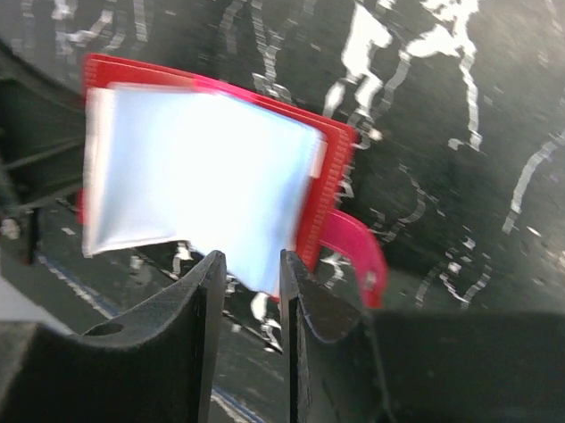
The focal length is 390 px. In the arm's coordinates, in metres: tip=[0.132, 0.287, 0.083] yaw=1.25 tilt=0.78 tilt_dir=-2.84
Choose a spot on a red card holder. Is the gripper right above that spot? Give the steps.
Red card holder: at (331, 230)
Going straight down, the gripper lands at: (307, 223)
Gap right in the picture ≈ 0.012 m
Gap up in the picture ≈ -0.003 m
Picture right, in the arm's axes = (cos(yaw), sin(yaw)) = (cos(1.25), sin(1.25)) = (0.315, 0.949)
Picture up, in the arm's axes = (-sin(yaw), cos(yaw)) = (-0.949, 0.315)
Move = gap right × picture right + gap up × picture up = 0.012 × (0.315, 0.949) + (-0.003) × (-0.949, 0.315) = (0.007, 0.010) m
Target = tip + move = (0.132, 0.287) + (0.007, 0.010) = (0.139, 0.297) m
Distance to move = √(0.007² + 0.010²) = 0.012 m
Lined up (within 0.02 m)? 0.012 < 0.02, so yes
